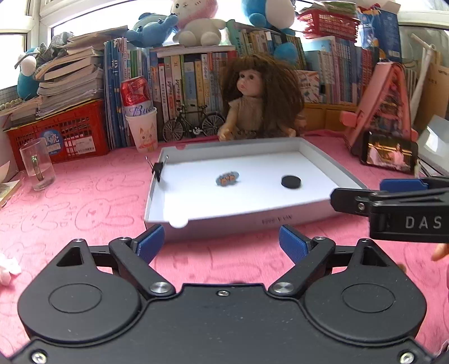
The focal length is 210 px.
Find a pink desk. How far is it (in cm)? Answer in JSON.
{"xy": [84, 202], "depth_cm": 30.0}
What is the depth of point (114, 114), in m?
0.48
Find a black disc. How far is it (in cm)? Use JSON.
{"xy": [291, 182], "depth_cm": 32.9}
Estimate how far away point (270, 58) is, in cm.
40.6
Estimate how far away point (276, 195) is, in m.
0.31
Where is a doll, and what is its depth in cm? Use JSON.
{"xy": [258, 103], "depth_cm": 45.3}
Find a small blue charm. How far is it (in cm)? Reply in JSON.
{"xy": [227, 178], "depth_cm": 33.2}
